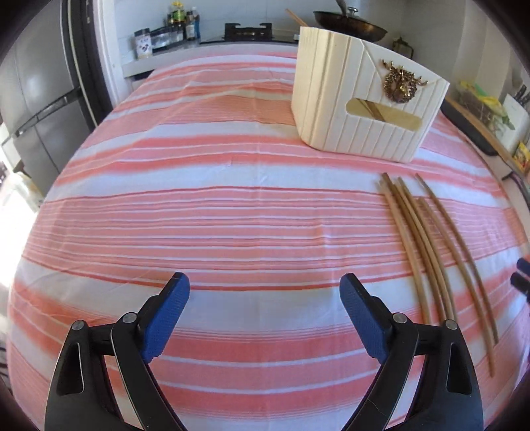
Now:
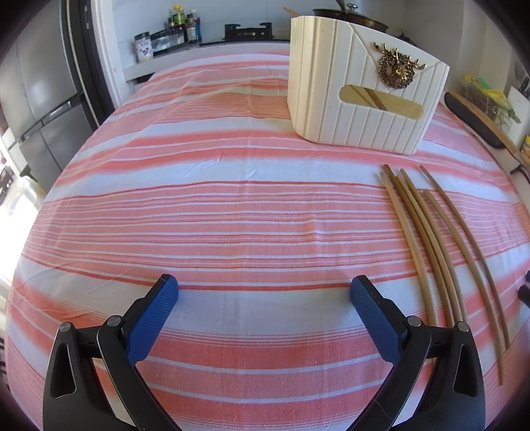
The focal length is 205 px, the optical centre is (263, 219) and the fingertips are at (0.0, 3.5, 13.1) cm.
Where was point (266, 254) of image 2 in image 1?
[280, 256]
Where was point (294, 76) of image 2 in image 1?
[302, 85]
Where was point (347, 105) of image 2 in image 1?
[352, 117]
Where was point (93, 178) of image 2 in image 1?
[99, 178]
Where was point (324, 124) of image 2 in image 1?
[329, 134]
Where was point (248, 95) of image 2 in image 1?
[253, 98]
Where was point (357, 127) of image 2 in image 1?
[360, 137]
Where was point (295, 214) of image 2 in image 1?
[305, 219]
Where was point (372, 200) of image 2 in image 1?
[373, 206]
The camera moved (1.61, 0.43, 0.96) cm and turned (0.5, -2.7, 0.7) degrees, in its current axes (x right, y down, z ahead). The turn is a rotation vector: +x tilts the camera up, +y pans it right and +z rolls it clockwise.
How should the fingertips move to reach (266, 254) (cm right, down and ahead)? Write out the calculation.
Match in image 1: (280, 256)
Lens distortion: small
With the camera's turn undone = (280, 256) rotated by (-0.5, 2.7, -0.7) degrees = (290, 258)
Disparity in x = 290 - 266 = 24 px
Pixels from centre = 290 - 263 = 27 px
Depth = (focal length * move right - pixels from centre * move ahead) / disparity = (205 * 1.61 - 27 * 0.96) / 24 = (330.05 - 25.92) / 24 = 304.13 / 24 = 12.7 cm
Right of the camera = (x - centre x) * depth / focal length = (266 - 263) * 12.7 / 205 = 0.2 cm
Down from the camera = (y - centre y) * depth / focal length = (254 - 219) * 12.7 / 205 = 2.2 cm
Offset = (right, down, depth) - fingertips = (0.2, 2.2, 12.7) - (0.0, 3.5, 13.1) = (0.2, -1.3, -0.4) cm
Between the fingers? maybe
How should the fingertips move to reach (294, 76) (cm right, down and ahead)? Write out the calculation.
Match in image 1: (302, 85)
Lens distortion: large, but it mostly cancels out here
With the camera's turn undone = (302, 85) rotated by (-0.5, 2.7, -0.7) degrees = (310, 86)
Disparity in x = 310 - 294 = 16 px
Pixels from centre = 310 - 263 = 47 px
Depth = (focal length * move right - pixels from centre * move ahead) / disparity = (205 * 1.61 - 47 * 0.96) / 16 = (330.05 - 45.12) / 16 = 284.93 / 16 = 17.8 cm
Right of the camera: about 3.3 cm
Down from the camera: about -15.2 cm
Offset = (right, down, depth) - fingertips = (3.3, -15.2, 17.8) - (0.0, 3.5, 13.1) = (3.3, -18.7, 4.7) cm
Between the fingers? no
